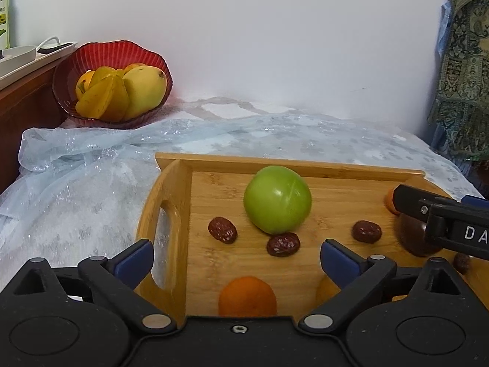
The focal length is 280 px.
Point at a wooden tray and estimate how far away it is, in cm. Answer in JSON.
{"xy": [196, 189], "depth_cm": 29.3}
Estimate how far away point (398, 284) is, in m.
0.08
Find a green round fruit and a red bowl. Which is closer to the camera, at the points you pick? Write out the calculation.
Green round fruit: pixel (278, 199), depth ≈ 22.4 cm
Red bowl: pixel (122, 53), depth ≈ 48.4 cm
Depths: 22.4 < 48.4
Closer: green round fruit
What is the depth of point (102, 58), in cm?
46.9
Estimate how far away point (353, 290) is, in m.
0.07
